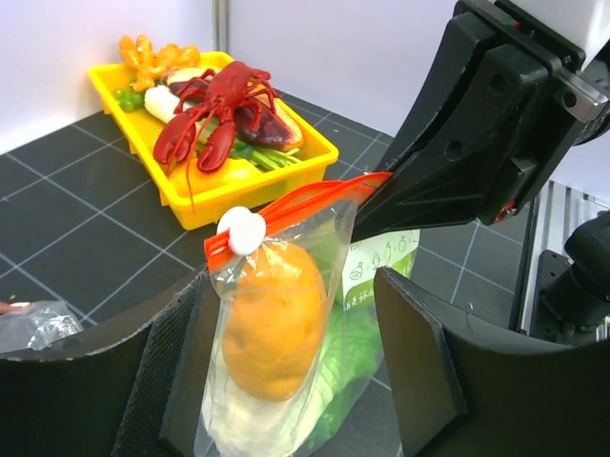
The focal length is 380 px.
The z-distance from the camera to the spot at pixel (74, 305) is thirty-eight centimetres.
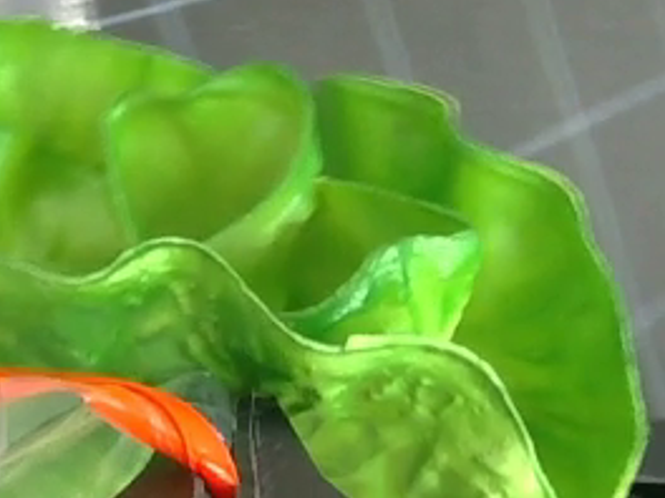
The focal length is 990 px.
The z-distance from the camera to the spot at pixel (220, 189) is fifteen centimetres.
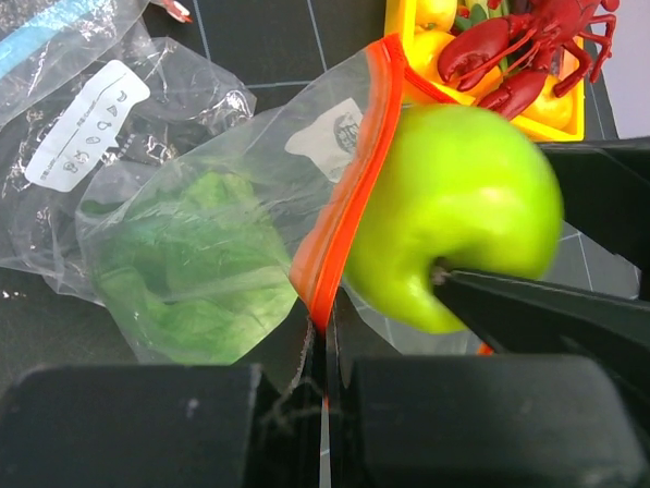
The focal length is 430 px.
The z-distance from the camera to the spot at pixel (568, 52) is forty-five centimetres.
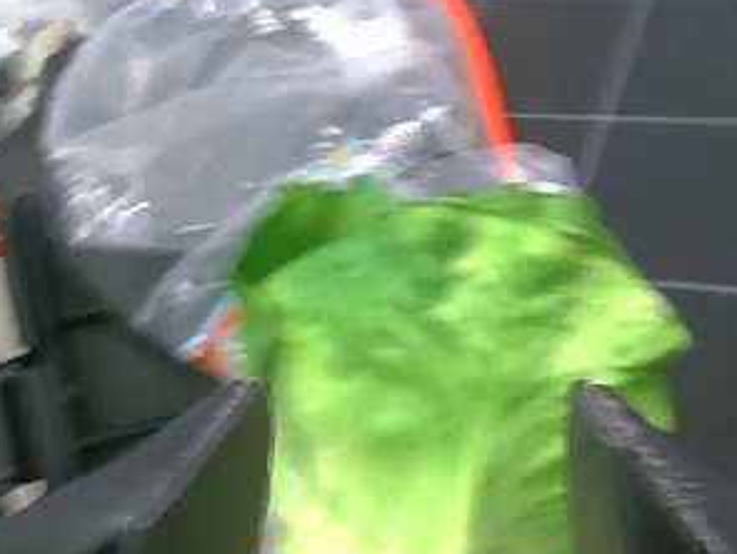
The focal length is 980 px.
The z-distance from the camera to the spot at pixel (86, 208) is fifty centimetres.
